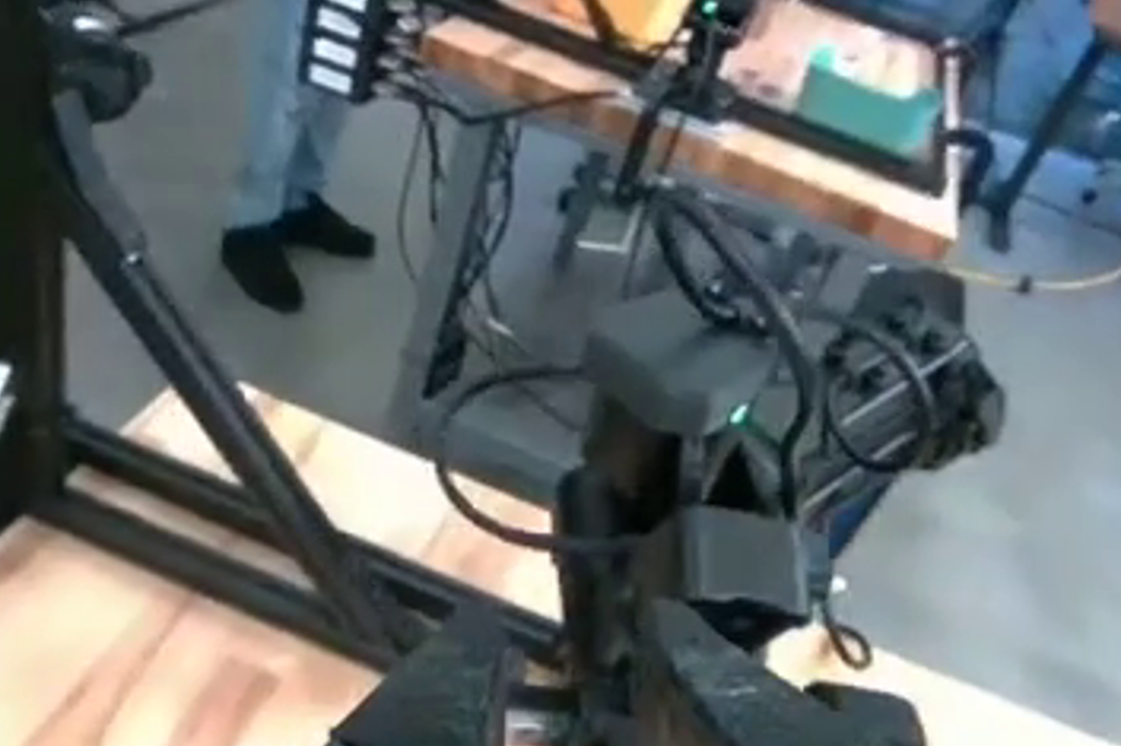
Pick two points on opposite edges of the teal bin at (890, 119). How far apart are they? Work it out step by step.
Real size ~ 19.7 cm
Opposite edges: (803, 77), (930, 128)
Apparent size = sqrt((930 - 803)**2 + (128 - 77)**2) = 137 px
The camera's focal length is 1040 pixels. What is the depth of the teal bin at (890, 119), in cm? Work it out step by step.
Depth = focal length * real size / apparent size = 1040 * 19.7 / 137 = 149.5 cm
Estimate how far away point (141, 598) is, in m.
0.583
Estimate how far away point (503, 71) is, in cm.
147.1
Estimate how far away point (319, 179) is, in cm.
234.9
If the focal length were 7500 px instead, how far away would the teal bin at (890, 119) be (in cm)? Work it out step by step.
Depth = focal length * real size / apparent size = 7500 * 19.7 / 137 = 1078.5 cm
